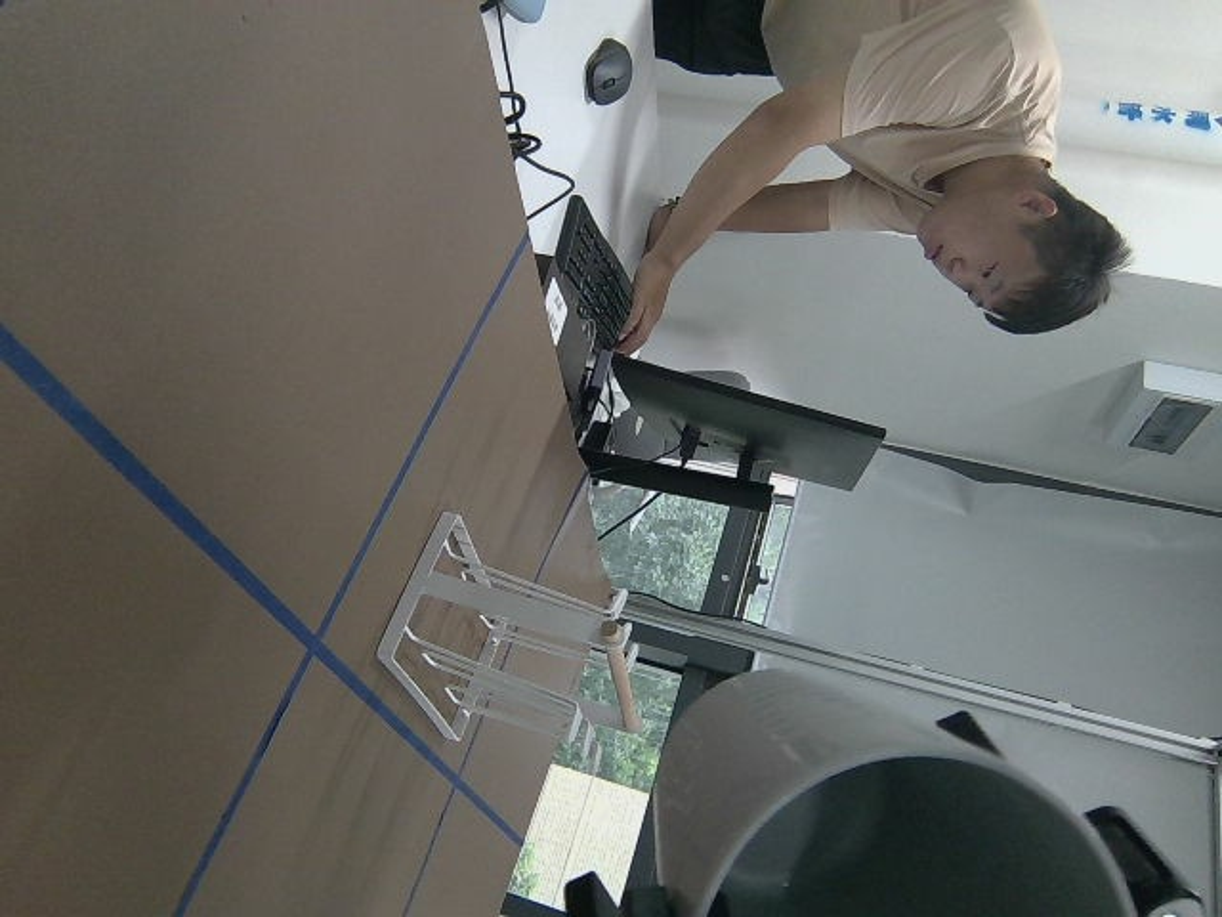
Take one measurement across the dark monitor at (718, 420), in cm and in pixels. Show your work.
Real size ≈ 31.2 cm
Edges: (627, 395), (867, 462)
Apparent size = √((867 - 627)² + (462 - 395)²) = 249 px
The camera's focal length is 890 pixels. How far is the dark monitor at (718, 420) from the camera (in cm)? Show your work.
Depth = focal length · real size / apparent size = 890 · 31.2 / 249 = 111.5 cm
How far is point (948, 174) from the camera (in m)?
1.330
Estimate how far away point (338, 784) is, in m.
0.662
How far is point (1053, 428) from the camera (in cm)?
267.7
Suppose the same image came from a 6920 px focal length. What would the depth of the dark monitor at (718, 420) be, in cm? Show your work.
Depth = focal length · real size / apparent size = 6920 · 31.2 / 249 = 867.1 cm
